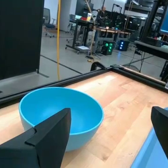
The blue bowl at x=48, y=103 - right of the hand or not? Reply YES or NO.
NO.

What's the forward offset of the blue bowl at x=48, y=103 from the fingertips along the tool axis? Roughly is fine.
20 centimeters more.

